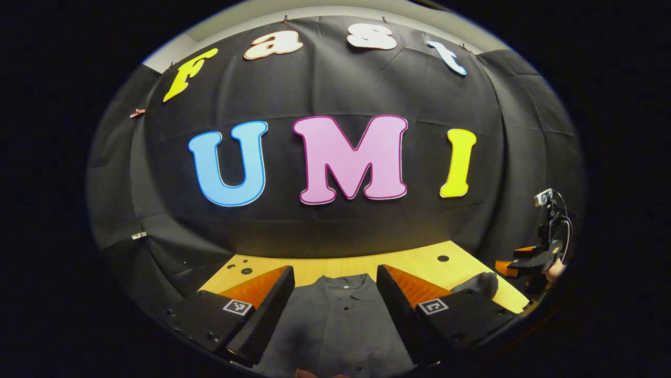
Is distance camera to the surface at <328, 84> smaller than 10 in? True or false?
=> False.
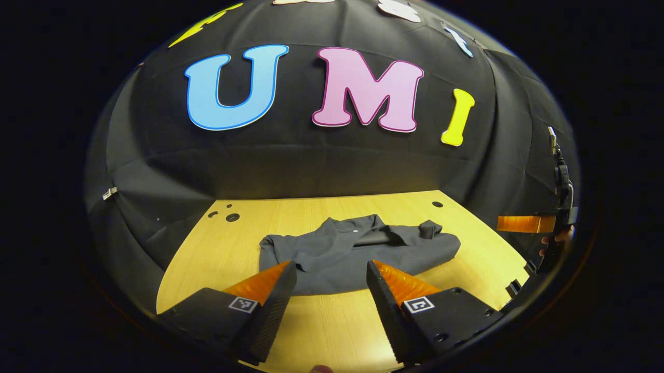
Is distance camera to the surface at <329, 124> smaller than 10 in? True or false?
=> False.
